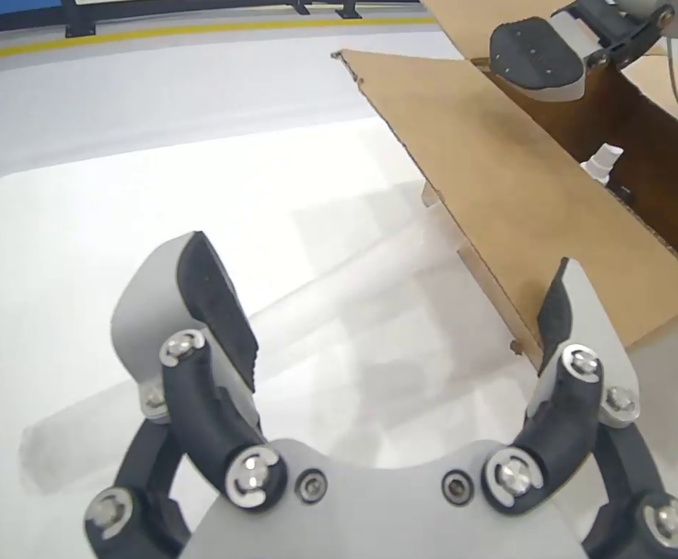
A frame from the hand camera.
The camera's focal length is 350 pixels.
Behind the spot at 530,173, at a greater camera distance, sits the spot at 609,79, by 0.119 metres.
Comparing the spot at 537,192 and the spot at 578,415, the more distant object is the spot at 537,192.
Seen from the camera, the spot at 56,263 lies at a depth of 0.318 metres.
Looking through the camera, the spot at 74,88 is about 1.459 metres away.
